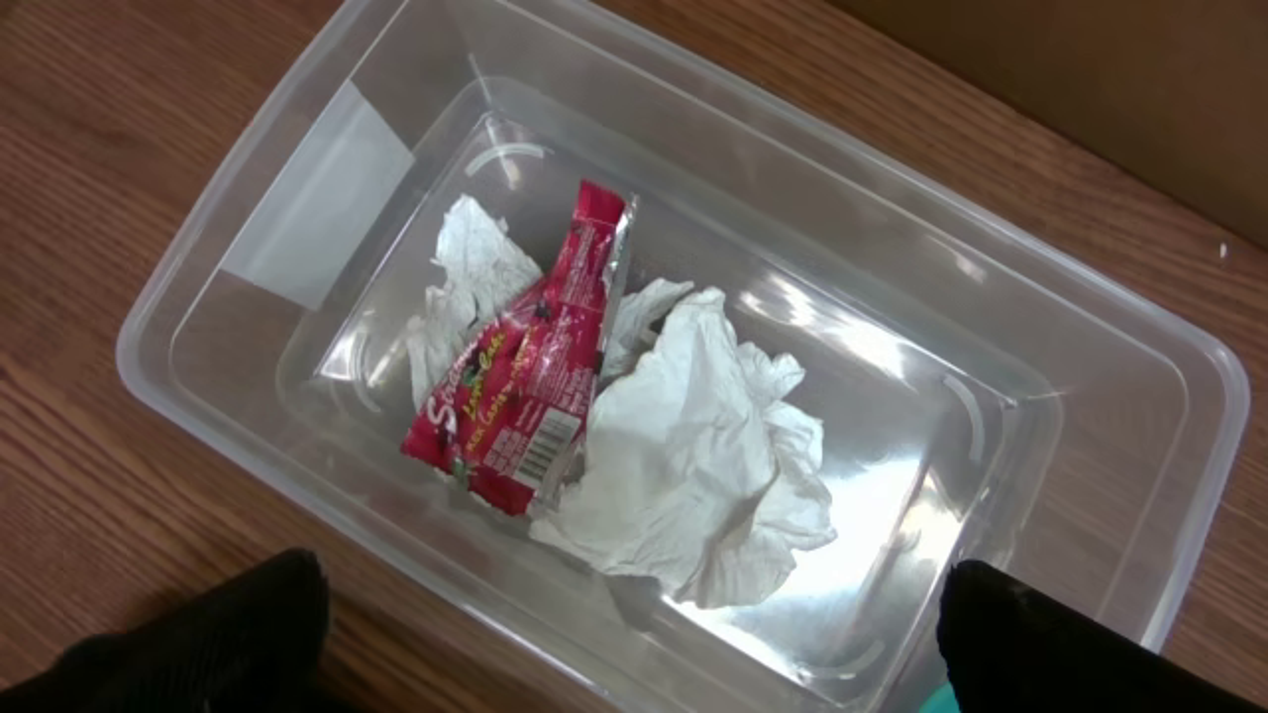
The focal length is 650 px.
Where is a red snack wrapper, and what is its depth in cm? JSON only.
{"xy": [500, 424], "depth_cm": 26.4}
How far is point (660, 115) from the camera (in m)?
0.260
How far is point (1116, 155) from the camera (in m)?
0.308
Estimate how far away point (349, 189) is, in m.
0.259
